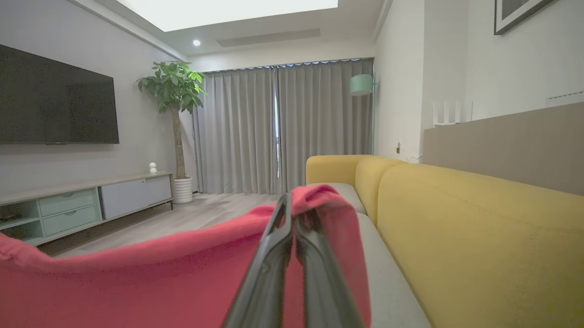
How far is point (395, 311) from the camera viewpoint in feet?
1.910

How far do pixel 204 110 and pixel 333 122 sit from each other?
213.9 cm

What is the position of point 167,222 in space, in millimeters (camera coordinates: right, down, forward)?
(-1331, 429, 2395)

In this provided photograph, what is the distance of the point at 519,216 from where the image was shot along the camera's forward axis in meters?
0.399

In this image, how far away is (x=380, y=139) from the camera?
2810mm

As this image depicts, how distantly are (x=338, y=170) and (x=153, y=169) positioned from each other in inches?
89.68

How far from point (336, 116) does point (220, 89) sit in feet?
6.344

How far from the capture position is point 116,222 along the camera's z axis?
7.965 feet

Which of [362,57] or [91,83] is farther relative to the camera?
[362,57]

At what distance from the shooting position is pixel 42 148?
1.797 metres

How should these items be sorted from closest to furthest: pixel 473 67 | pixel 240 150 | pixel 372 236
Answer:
1. pixel 372 236
2. pixel 473 67
3. pixel 240 150

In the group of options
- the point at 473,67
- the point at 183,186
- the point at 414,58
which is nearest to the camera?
the point at 473,67

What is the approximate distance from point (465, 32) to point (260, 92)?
2.743m

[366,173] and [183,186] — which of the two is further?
[183,186]

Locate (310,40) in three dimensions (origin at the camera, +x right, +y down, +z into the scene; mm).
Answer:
(276, -2081, 3265)

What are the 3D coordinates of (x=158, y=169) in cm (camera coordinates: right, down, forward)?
(-182.5, -18.2, 305.7)

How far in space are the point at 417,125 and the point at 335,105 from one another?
198.5cm

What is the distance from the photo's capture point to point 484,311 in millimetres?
413

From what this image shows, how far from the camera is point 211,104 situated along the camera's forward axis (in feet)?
12.205

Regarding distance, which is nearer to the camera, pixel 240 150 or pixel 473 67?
pixel 473 67

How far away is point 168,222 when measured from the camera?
2.395 metres

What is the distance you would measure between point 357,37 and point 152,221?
3.560 meters

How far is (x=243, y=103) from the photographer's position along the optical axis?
362.7 cm
